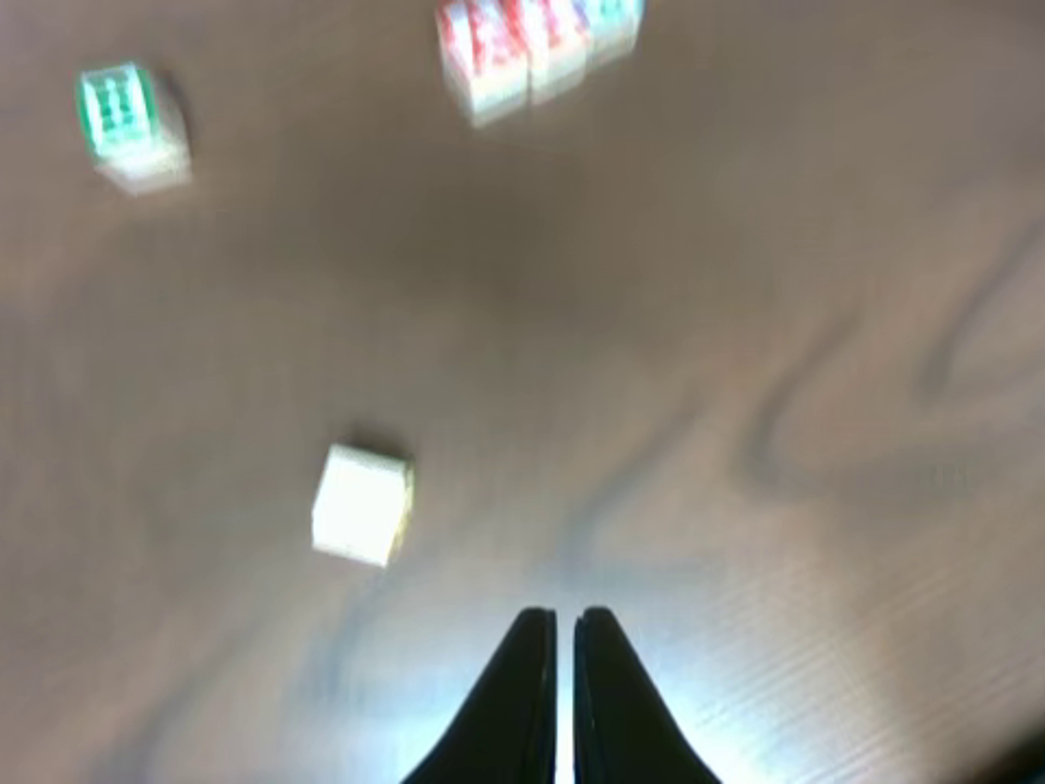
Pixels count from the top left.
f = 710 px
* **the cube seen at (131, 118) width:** 3.9 cm.
